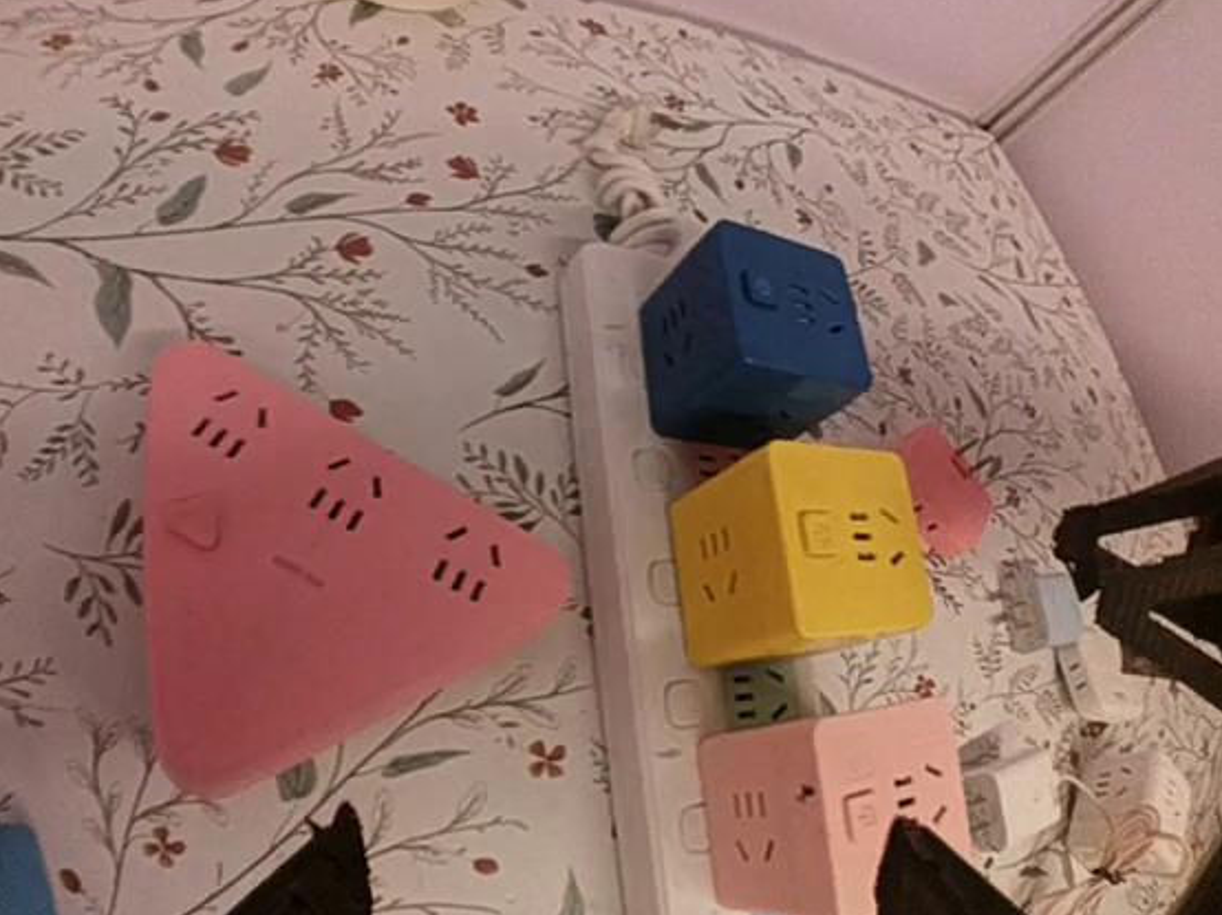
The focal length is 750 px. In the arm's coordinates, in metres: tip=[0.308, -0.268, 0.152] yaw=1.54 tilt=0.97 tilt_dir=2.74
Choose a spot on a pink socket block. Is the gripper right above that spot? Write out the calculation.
Pink socket block: pixel (327, 585)
Going straight down, the gripper lands at: (409, 831)
Error right in the image ≈ -0.035 m
Error up in the image ≈ 0.065 m
Image right, in the arm's axes = (cos(yaw), sin(yaw)) = (cos(1.54), sin(1.54)) = (0.031, 1.000)
Image up, in the arm's axes = (-sin(yaw), cos(yaw)) = (-1.000, 0.031)
Move = error right × image right + error up × image up = -0.035 × (0.031, 1.000) + 0.065 × (-1.000, 0.031) = (-0.066, -0.033) m
New position = tip + move = (0.308, -0.268) + (-0.066, -0.033) = (0.242, -0.301) m
Length of the move = √((-0.066)² + (-0.033)²) = 0.074 m
Lined up (within 0.02 m)? 0.074 ≥ 0.02, so no
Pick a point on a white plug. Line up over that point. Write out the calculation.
White plug: pixel (1013, 794)
Going straight down, the gripper lands at: (409, 831)
Error right in the image ≈ 0.263 m
Error up in the image ≈ 0.003 m
Image right, in the arm's axes = (cos(yaw), sin(yaw)) = (cos(1.54), sin(1.54)) = (0.031, 1.000)
Image up, in the arm's axes = (-sin(yaw), cos(yaw)) = (-1.000, 0.031)
Move = error right × image right + error up × image up = 0.263 × (0.031, 1.000) + 0.003 × (-1.000, 0.031) = (0.005, 0.263) m
New position = tip + move = (0.308, -0.268) + (0.005, 0.263) = (0.313, -0.005) m
Length of the move = √(0.005² + 0.263²) = 0.263 m
Lined up before the move (within 0.02 m)? 0.263 ≥ 0.02, so no
